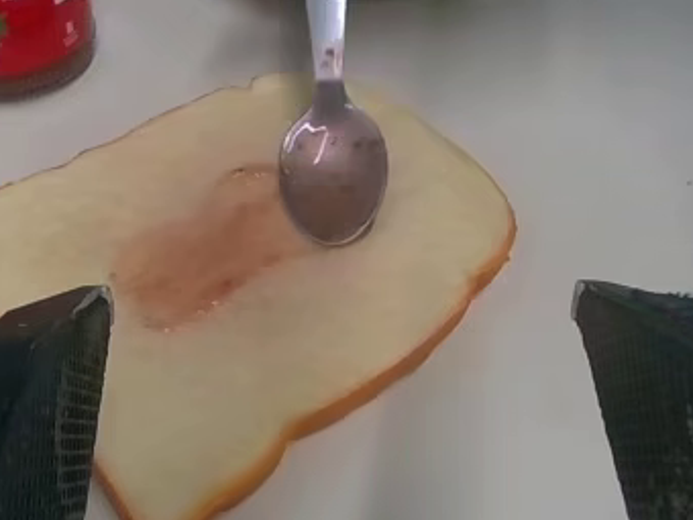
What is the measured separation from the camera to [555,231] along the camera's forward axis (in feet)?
0.768

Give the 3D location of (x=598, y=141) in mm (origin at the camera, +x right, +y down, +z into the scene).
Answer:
(79, -38, 262)

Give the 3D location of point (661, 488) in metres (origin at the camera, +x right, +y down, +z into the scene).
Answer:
(0.032, 0.024, 0.086)

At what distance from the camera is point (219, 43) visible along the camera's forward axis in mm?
276

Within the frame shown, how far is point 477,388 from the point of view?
197 mm

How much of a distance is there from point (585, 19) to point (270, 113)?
0.141 metres

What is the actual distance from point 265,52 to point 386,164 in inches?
3.42

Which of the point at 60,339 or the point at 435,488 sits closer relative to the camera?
the point at 60,339

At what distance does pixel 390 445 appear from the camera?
0.184 metres

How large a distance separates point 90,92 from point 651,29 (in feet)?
0.677

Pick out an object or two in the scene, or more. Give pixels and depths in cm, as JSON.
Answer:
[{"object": "spoon", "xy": [329, 133], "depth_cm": 20.2}]

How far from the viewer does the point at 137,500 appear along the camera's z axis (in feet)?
0.513

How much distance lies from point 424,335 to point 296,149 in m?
0.056

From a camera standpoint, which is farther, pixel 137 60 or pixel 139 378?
pixel 137 60

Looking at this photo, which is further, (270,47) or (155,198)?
(270,47)

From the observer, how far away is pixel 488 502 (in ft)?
0.582

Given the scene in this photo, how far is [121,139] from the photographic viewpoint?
0.222 metres

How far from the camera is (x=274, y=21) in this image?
288 mm
